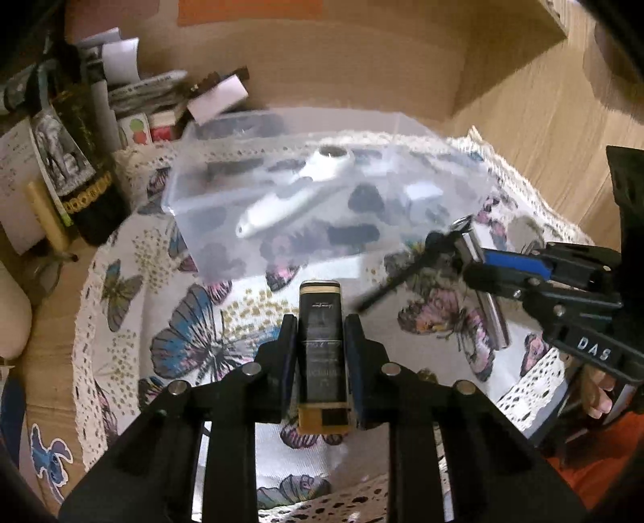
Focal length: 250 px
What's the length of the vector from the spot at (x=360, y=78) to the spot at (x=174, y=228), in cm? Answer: 36.3cm
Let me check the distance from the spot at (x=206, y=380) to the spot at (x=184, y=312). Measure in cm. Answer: 5.0cm
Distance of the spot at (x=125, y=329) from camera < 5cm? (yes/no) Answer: no
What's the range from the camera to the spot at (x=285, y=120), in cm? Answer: 23.8cm
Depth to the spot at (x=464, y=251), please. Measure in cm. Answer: 14.4cm
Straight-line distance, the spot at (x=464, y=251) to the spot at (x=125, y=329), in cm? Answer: 23.6cm
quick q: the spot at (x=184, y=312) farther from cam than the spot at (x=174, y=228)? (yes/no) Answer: no
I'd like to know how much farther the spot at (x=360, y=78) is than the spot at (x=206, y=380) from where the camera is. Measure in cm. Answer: 20.8cm
